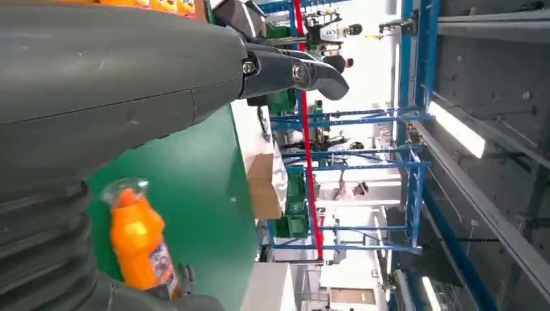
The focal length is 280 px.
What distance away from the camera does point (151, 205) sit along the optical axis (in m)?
0.521

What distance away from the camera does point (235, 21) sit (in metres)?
0.920

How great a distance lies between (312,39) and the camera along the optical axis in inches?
99.25

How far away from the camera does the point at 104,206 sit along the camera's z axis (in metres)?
0.423
